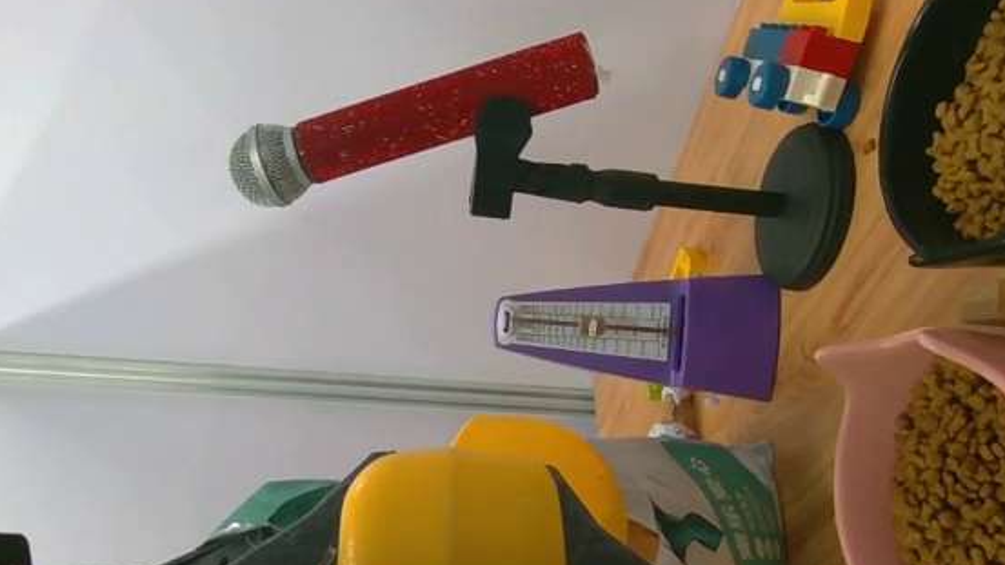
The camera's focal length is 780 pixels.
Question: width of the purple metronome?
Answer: I'd estimate 0.072 m.

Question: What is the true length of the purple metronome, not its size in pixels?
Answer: Roughly 0.202 m at its longest.

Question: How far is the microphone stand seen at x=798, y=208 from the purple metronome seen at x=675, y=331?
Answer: I'd say 0.122 m.

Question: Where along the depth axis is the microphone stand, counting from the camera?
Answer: Close to 0.499 m.

